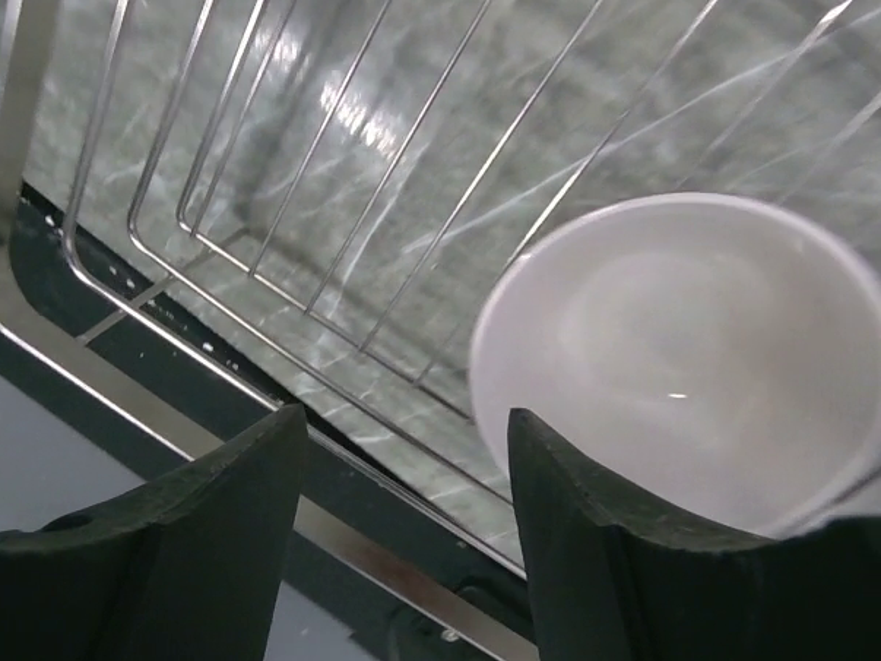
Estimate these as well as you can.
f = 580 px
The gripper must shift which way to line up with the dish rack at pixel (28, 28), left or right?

Left

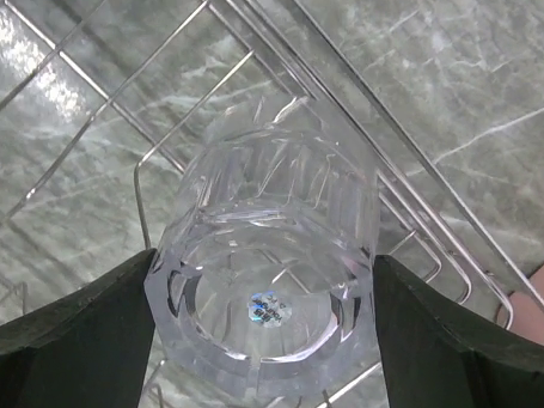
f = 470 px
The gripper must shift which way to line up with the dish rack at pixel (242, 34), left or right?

Left

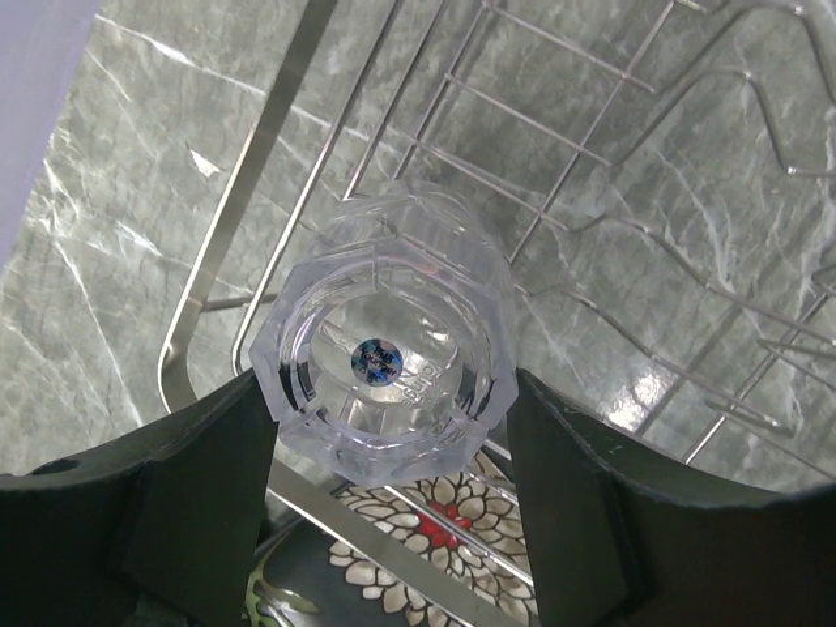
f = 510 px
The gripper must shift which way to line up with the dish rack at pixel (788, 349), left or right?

Right

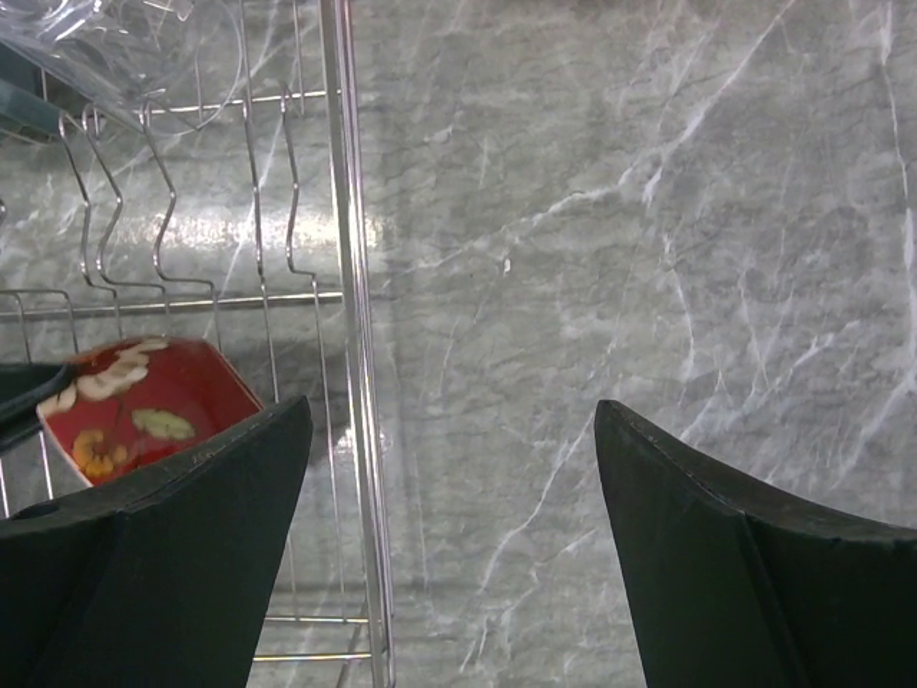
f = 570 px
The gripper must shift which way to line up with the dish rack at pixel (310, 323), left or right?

Left

